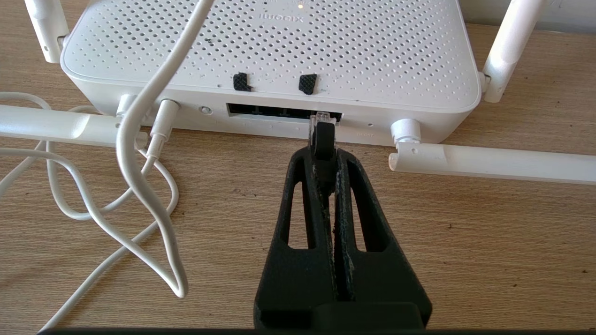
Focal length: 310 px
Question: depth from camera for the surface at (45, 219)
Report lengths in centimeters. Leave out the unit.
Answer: 16.4

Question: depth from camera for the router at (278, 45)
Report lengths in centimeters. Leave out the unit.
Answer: 17.6

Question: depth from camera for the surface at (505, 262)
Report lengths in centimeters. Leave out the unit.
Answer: 16.3

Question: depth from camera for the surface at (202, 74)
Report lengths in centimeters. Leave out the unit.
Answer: 16.4

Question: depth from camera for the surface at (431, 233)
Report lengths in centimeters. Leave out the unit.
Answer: 17.0

